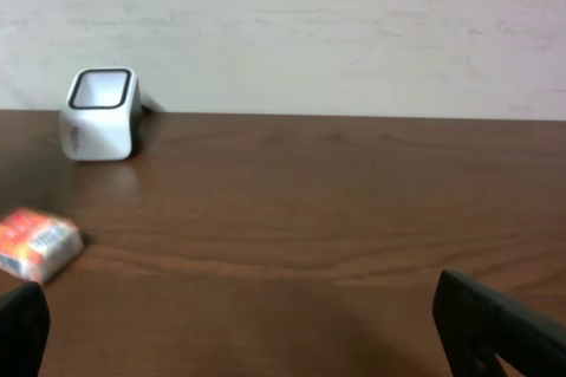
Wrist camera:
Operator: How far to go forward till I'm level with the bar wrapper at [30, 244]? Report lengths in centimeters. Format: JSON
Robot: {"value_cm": 18.7}
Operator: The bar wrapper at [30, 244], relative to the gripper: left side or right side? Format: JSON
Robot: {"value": "left"}
